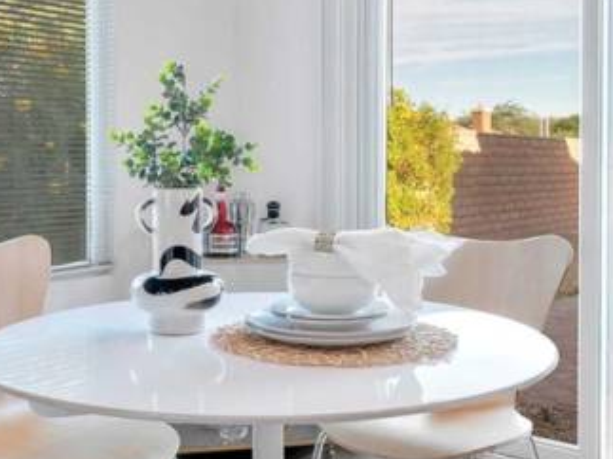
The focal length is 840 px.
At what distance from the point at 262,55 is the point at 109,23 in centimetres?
74

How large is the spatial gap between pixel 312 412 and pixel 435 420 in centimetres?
110

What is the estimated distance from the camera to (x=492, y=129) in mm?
3291

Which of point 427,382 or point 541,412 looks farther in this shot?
point 541,412

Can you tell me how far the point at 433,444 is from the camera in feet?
6.62

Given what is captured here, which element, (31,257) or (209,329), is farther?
(31,257)

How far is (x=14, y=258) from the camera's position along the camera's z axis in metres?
2.24

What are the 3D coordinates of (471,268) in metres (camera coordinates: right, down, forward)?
(0.48, 0.11, 2.48)

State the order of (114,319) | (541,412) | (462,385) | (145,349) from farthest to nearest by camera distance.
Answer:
(541,412), (114,319), (145,349), (462,385)

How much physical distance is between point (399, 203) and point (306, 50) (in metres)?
0.79

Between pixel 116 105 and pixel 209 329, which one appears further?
pixel 116 105

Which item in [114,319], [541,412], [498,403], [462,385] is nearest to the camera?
[462,385]

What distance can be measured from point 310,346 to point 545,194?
1.87m

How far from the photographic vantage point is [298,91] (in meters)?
3.67

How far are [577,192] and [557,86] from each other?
0.40 meters

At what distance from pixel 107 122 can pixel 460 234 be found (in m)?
1.50

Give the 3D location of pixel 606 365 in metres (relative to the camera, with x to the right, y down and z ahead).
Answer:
(1.06, 0.48, 3.04)

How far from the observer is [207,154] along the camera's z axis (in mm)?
1673

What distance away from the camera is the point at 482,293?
244 cm

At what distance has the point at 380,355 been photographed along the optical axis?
1.49m

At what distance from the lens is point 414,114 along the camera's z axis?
3.48m

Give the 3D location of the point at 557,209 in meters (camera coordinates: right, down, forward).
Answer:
(0.92, -0.08, 3.12)

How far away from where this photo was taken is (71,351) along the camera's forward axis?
1.51 m
